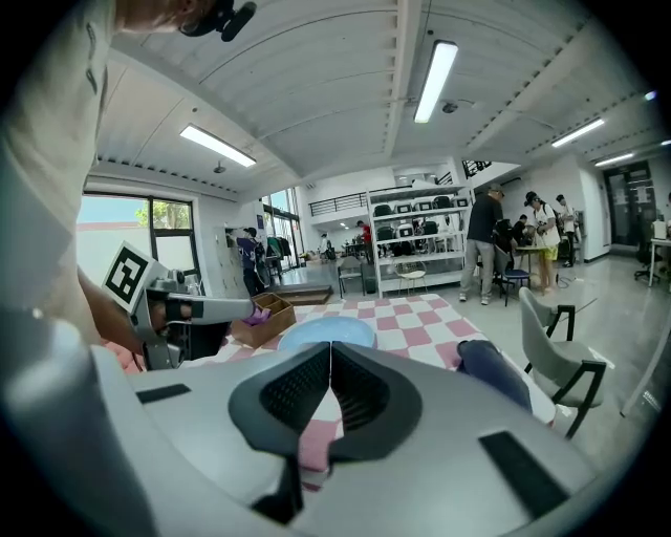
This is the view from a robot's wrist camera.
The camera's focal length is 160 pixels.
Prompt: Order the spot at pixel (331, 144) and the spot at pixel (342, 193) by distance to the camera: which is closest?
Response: spot at pixel (331, 144)

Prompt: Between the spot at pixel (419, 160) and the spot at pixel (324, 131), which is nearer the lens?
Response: spot at pixel (324, 131)

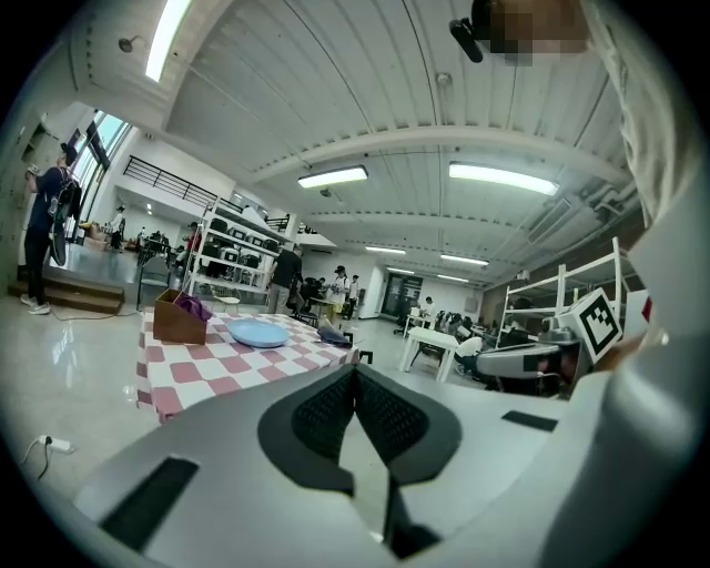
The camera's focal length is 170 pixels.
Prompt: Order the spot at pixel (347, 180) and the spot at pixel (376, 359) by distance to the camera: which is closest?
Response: spot at pixel (347, 180)

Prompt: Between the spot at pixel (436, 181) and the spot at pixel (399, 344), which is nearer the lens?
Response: spot at pixel (436, 181)

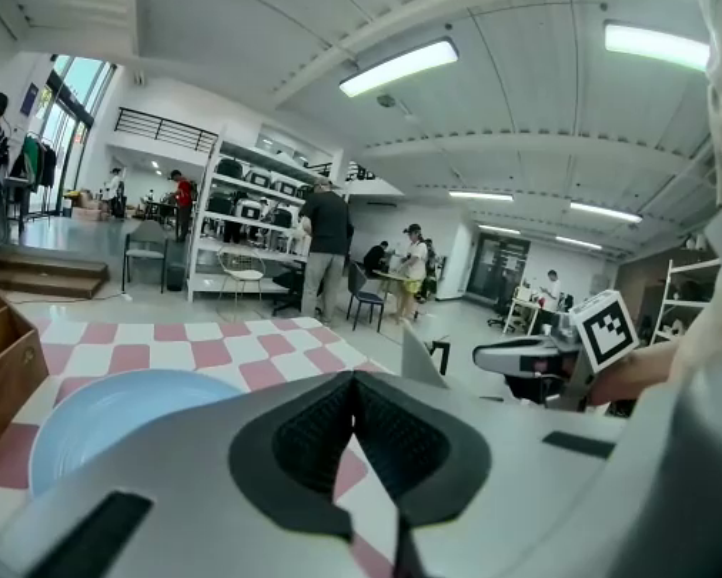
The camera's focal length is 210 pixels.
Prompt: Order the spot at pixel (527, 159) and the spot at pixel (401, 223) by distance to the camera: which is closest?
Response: spot at pixel (527, 159)

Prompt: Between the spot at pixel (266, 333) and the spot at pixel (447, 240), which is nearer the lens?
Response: spot at pixel (266, 333)

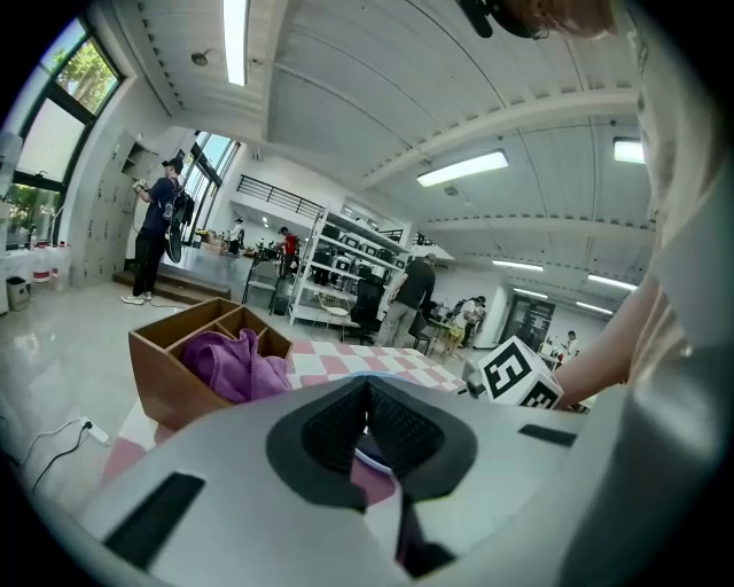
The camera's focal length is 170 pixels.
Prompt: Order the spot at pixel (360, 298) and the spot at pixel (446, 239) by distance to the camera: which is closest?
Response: spot at pixel (360, 298)

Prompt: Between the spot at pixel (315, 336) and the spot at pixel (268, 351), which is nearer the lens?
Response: spot at pixel (268, 351)

